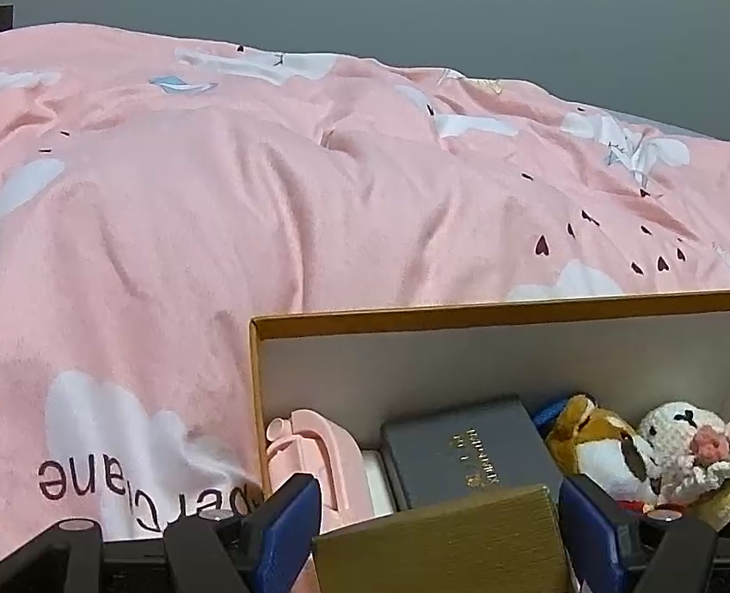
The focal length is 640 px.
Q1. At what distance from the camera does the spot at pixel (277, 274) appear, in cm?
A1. About 37.5 centimeters.

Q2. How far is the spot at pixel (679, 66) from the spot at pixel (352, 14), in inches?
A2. Looks like 45.9 inches.

